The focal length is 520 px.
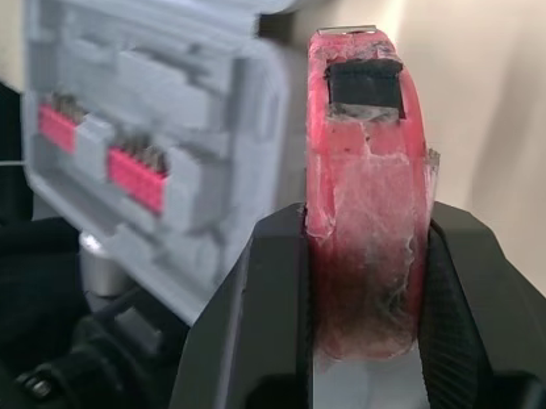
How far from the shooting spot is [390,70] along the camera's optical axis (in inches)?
3.24

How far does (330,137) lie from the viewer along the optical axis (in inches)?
2.95

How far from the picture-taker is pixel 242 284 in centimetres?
7.0

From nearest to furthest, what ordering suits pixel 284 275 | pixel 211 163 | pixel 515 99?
pixel 284 275, pixel 515 99, pixel 211 163

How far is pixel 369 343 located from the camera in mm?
82

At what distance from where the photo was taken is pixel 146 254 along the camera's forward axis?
240mm

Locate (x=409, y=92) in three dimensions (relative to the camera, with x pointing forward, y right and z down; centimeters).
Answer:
(8.0, 2.2, -1.8)

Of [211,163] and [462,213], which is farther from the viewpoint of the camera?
[211,163]

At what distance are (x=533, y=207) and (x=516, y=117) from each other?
2.4 cm

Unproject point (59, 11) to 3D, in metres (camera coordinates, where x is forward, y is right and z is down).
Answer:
(0.274, -0.114, -0.104)

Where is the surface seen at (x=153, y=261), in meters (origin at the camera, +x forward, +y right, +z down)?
(0.239, -0.054, 0.025)

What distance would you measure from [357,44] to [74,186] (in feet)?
0.79

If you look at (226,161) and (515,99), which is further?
(226,161)

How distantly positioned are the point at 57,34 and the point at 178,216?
0.465ft

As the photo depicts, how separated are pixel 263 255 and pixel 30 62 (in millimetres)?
263

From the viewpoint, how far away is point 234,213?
0.21 metres

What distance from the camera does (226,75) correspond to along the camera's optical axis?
0.19 metres

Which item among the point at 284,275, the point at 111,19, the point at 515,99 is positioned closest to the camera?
the point at 284,275

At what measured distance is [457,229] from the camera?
2.93 inches

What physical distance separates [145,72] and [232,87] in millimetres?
48

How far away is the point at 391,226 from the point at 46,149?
0.906 ft

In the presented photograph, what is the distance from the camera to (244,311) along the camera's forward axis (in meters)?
0.07

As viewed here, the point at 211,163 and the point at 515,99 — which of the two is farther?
the point at 211,163
